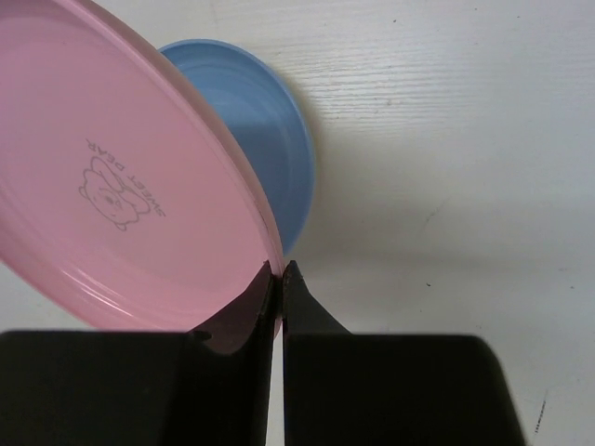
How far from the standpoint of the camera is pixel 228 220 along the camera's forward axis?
5.94 inches

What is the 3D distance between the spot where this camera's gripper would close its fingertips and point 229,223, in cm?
2.9

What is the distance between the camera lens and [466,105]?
262 mm

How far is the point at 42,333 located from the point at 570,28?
32.0 centimetres

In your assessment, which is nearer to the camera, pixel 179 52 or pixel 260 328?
pixel 260 328

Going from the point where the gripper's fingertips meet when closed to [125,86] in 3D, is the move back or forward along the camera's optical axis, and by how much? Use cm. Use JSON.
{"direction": "back", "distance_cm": 2.0}

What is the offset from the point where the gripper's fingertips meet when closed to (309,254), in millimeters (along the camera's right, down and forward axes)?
(16, 6, 170)

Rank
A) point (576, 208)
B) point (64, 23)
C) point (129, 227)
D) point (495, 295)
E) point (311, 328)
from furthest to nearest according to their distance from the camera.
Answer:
1. point (495, 295)
2. point (576, 208)
3. point (129, 227)
4. point (64, 23)
5. point (311, 328)

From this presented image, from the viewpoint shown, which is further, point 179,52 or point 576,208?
point 179,52

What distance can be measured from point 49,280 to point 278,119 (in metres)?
0.19

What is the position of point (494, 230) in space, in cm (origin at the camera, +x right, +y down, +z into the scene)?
(14.9, 0.2, 27.4)

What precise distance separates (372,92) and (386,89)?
0.035 ft

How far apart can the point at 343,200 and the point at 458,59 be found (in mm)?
132

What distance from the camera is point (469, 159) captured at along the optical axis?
269 mm

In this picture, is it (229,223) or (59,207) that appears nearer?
(229,223)

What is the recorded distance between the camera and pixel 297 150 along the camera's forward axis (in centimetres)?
28.7

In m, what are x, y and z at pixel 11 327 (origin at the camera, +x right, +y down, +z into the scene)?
(-0.359, 0.124, 0.451)

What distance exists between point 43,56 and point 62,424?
0.15 meters

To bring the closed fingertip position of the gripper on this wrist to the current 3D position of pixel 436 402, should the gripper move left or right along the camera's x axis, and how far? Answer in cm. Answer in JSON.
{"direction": "right", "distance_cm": 1.8}

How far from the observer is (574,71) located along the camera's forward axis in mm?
240

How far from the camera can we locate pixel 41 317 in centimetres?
43.2

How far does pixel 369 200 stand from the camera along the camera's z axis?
0.969 ft

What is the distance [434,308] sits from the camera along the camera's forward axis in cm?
29.8

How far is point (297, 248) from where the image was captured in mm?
321

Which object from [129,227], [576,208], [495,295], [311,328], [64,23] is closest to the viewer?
[311,328]

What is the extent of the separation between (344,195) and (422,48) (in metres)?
0.12

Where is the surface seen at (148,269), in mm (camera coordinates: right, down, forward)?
(-79, 22, 192)
